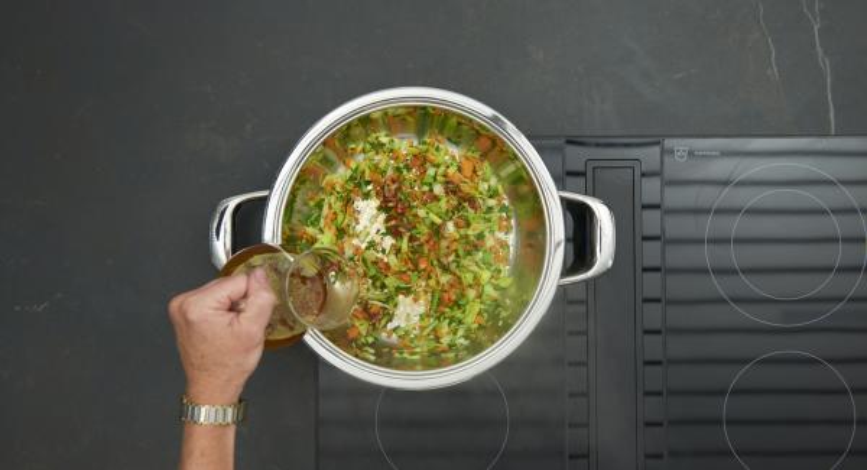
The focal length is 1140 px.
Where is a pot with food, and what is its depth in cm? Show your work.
Position in the image: (425, 233)
Opposite edges: (223, 201), (598, 274)
Apparent size = sqrt((598 - 223)**2 + (274 - 201)**2) = 382 px
Real size ~ 41.3 cm
Depth = focal length * real size / apparent size = 1140 * 41.3 / 382 = 123.3 cm
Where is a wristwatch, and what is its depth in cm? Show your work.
Position in the image: (213, 412)
Opposite edges: (181, 412), (246, 414)
Apparent size = sqrt((246 - 181)**2 + (414 - 412)**2) = 65 px
Real size ~ 5.6 cm
Depth = focal length * real size / apparent size = 1140 * 5.6 / 65 = 98.2 cm
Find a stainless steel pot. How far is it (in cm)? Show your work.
Position in the image: (526, 235)
Opposite edges: (220, 203), (613, 255)
Apparent size = sqrt((613 - 220)**2 + (255 - 203)**2) = 396 px
Real size ~ 40.5 cm
Depth = focal length * real size / apparent size = 1140 * 40.5 / 396 = 116.6 cm
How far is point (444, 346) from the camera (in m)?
1.232
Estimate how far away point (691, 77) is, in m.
1.338
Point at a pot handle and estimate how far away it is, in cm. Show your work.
Position in the image: (596, 237)
Opposite edges: (593, 197), (594, 276)
Apparent size = sqrt((594 - 593)**2 + (276 - 197)**2) = 79 px
Real size ~ 8.2 cm
Depth = focal length * real size / apparent size = 1140 * 8.2 / 79 = 118.3 cm
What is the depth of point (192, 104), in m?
1.353
